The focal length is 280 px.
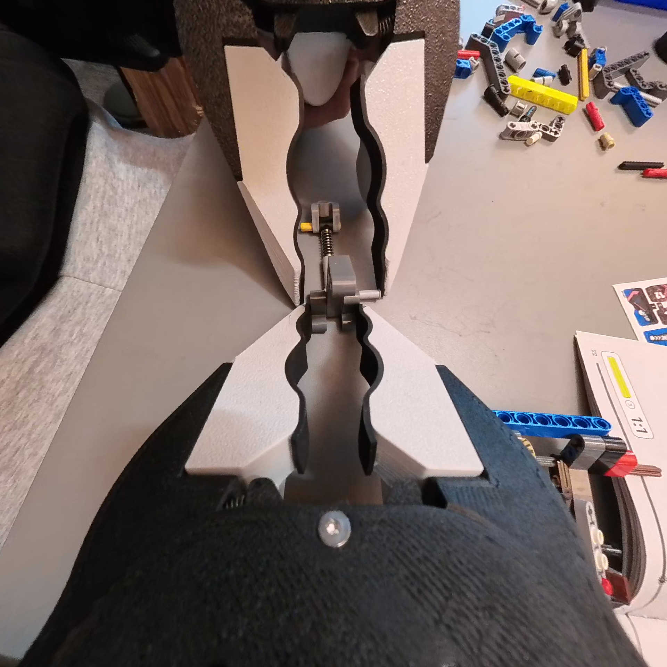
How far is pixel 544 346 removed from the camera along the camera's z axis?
0.16m

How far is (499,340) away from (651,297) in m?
0.11

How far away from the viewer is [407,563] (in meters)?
0.04

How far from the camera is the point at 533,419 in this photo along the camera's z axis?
0.13 m

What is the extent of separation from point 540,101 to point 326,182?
0.18 meters

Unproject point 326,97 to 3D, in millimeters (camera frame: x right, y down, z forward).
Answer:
(-3, -116, 137)

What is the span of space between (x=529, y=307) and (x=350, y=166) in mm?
144

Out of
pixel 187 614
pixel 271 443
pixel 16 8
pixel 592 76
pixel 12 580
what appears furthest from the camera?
pixel 592 76

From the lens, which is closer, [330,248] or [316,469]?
[316,469]

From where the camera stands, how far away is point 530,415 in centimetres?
12.9

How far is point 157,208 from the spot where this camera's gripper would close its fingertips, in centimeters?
19.9

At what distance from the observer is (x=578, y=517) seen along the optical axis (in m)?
0.11

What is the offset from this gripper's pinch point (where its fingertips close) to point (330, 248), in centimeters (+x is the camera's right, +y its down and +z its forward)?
(-0.2, -3.5, 0.9)

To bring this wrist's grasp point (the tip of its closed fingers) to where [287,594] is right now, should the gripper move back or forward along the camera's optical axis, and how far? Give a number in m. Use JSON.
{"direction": "back", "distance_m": 0.110}

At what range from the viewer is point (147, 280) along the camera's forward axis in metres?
0.15

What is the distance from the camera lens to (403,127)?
115mm

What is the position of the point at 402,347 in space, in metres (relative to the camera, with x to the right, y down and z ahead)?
(0.025, 0.005, 0.101)

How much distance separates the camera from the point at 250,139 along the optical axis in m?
0.11

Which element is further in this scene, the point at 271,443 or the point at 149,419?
the point at 149,419

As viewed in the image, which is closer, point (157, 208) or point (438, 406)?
point (438, 406)

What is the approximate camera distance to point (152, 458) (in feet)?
0.21

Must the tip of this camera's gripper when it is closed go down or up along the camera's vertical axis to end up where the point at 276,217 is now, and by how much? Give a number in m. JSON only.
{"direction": "up", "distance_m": 0.036}

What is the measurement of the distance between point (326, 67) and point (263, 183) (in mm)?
64

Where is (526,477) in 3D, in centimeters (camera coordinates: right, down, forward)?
(4.2, 3.2, 6.2)

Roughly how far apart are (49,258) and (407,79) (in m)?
0.24

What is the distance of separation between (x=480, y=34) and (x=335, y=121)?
0.16 metres

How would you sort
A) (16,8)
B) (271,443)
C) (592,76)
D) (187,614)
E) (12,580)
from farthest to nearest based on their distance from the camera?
(592,76) → (16,8) → (12,580) → (271,443) → (187,614)
